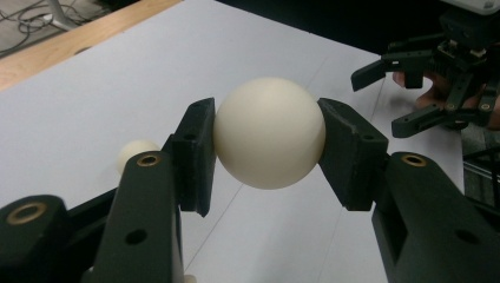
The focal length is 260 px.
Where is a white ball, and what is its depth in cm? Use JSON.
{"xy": [269, 132], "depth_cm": 8.9}
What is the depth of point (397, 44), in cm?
29.4
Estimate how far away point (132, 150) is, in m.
0.21
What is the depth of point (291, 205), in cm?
23.6
